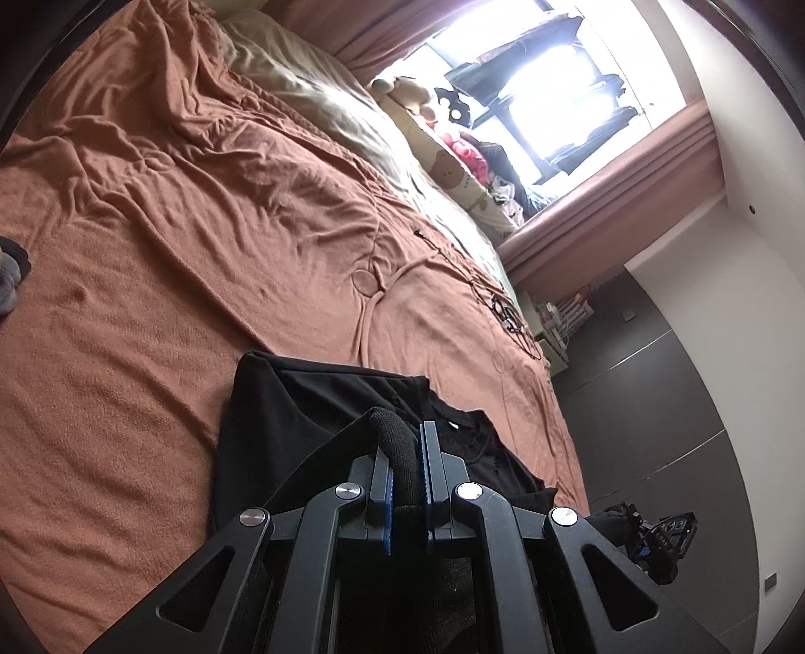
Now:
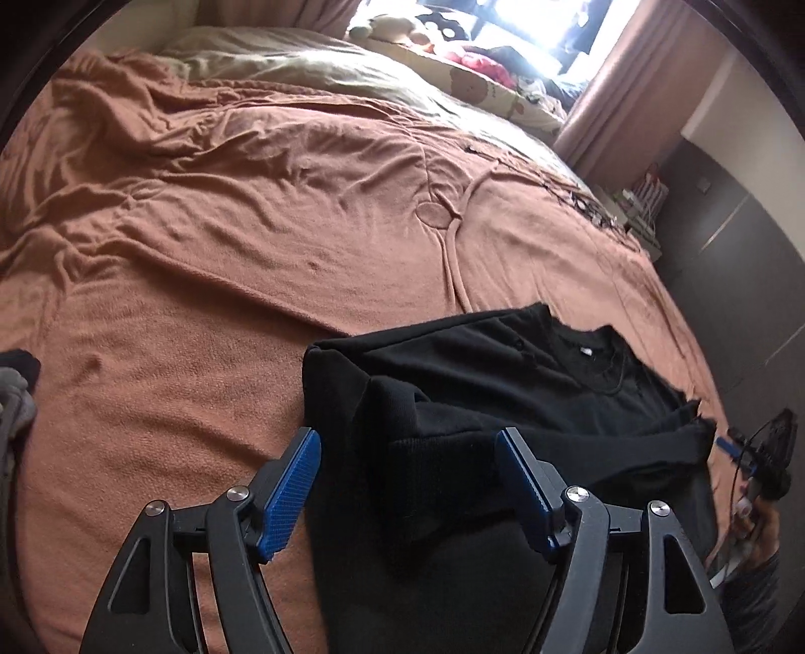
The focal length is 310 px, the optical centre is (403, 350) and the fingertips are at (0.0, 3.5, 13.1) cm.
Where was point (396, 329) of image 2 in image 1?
[307, 362]
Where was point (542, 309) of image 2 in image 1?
[423, 382]
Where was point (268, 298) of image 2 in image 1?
[225, 304]
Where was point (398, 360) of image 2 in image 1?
[303, 384]
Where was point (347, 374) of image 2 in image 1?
[269, 378]
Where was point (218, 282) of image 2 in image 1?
[192, 275]
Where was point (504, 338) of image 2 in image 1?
[385, 394]
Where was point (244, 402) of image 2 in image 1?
[189, 374]
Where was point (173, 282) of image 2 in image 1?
[158, 260]
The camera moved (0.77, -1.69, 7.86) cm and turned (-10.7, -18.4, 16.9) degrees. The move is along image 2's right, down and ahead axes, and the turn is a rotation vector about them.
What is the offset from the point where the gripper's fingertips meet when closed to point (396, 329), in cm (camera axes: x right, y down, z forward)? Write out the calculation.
Same point in image 1: (307, 362)
Lens distortion: too large to triangulate
Depth by eye ≈ 24.1 cm
Right of the camera = (x − centre x) × depth ÷ focal length = (396 − 403) × 24.1 ÷ 310 = -0.5 cm
Down from the camera = (y − centre y) × depth ÷ focal length = (329 − 350) × 24.1 ÷ 310 = -1.6 cm
Offset = (right, down, depth) − fingertips = (-0.5, -1.6, 24.1) − (0.0, 3.5, 13.1) = (-0.5, -5.1, 11.0) cm
Between the fingers? no
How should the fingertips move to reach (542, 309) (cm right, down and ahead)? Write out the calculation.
Same point in image 1: (423, 382)
Lens distortion: too large to triangulate
Depth by eye ≈ 30.6 cm
Right of the camera ≈ 14.8 cm
Down from the camera ≈ -4.3 cm
Offset = (right, down, depth) − fingertips = (14.8, -4.3, 30.6) − (0.0, 3.5, 13.1) = (14.8, -7.8, 17.5) cm
Between the fingers? no
